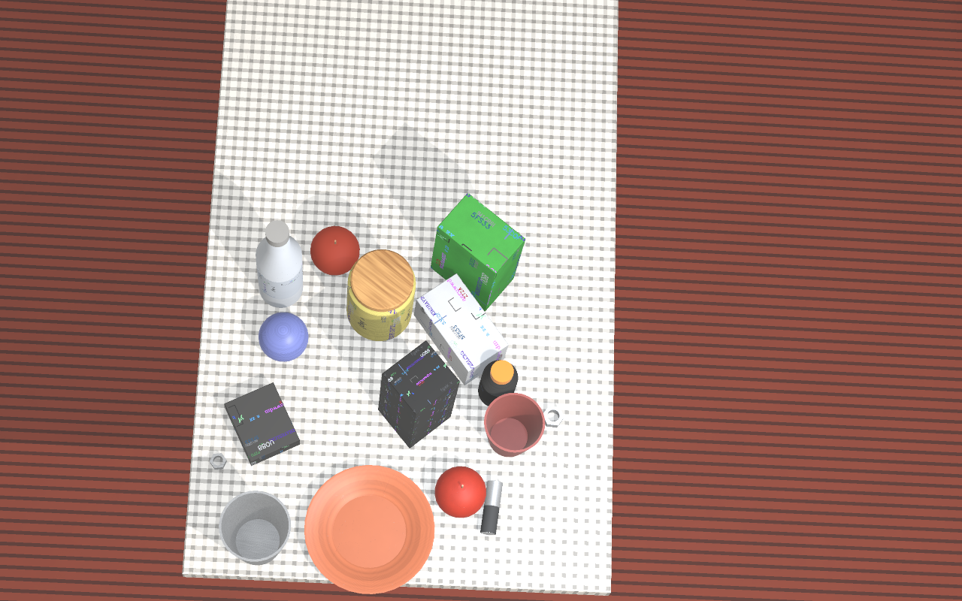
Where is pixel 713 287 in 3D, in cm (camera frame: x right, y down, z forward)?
(41.1, -2.3, 343.7)

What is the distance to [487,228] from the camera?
2.523m

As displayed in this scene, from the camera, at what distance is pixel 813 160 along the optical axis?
3523 millimetres

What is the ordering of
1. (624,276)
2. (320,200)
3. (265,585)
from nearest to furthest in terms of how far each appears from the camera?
(320,200), (265,585), (624,276)

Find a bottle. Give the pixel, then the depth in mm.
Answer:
(279, 267), 2500 mm

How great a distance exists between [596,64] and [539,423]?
558mm

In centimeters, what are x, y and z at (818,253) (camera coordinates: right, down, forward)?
(60.1, -8.4, 347.1)

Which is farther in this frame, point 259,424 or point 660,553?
point 660,553

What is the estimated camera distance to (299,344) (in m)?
2.580

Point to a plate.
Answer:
[369,529]

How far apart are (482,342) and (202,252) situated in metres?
0.950

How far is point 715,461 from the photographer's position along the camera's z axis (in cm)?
334.4

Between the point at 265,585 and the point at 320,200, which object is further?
the point at 265,585

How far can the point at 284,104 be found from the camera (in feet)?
8.977

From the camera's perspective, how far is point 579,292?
2688 mm

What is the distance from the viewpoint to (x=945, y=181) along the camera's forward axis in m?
3.531

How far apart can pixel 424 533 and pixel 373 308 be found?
0.306 meters

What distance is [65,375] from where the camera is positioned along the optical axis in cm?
330.0

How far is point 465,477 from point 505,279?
0.277m
